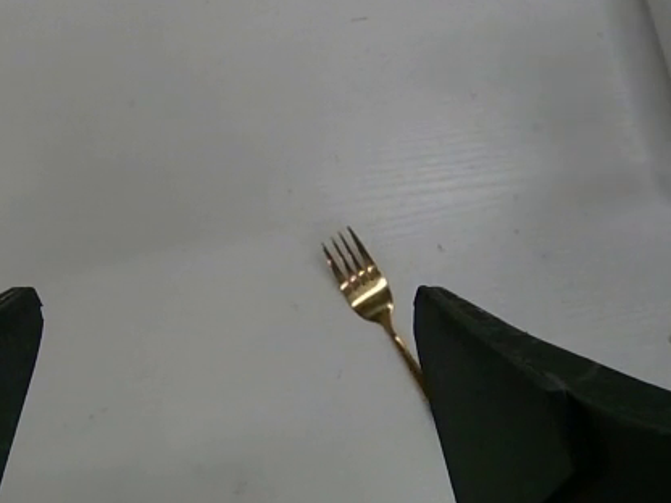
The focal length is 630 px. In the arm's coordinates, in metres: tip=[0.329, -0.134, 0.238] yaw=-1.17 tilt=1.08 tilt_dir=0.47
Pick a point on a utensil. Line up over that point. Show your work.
Utensil: pixel (365, 290)
Where the gripper would land: (288, 331)
Gap right in the picture ≈ 0.045 m
Gap up in the picture ≈ 0.021 m
Picture right, in the arm's axes = (cos(yaw), sin(yaw)) = (cos(-1.17), sin(-1.17)) = (0.390, -0.921)
Picture up, in the arm's axes = (-sin(yaw), cos(yaw)) = (0.921, 0.390)
Move = gap right × picture right + gap up × picture up = 0.045 × (0.390, -0.921) + 0.021 × (0.921, 0.390) = (0.037, -0.033) m
New position = tip + move = (0.329, -0.134) + (0.037, -0.033) = (0.366, -0.167) m
Distance to move = √(0.037² + (-0.033)²) = 0.050 m
Lined up before the move (within 0.02 m)? 0.050 ≥ 0.02, so no
